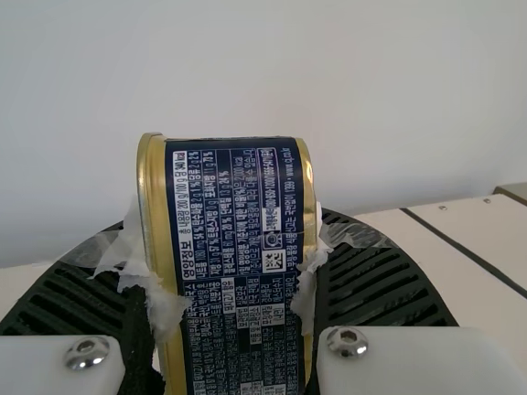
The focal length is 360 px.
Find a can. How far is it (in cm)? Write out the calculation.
Pixel: (228, 209)
Opposite edges: (159, 277), (300, 262)
Span in the image = √((300 − 159)² + (277 − 262)²) = 142 px
Real span ≈ 4.0 cm
Distance from the camera = focal length × real span / span in the image = 360 × 4.0 / 142 = 10.1 cm
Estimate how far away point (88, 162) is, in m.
0.400
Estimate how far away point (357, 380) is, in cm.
6.1
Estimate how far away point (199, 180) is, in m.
0.095
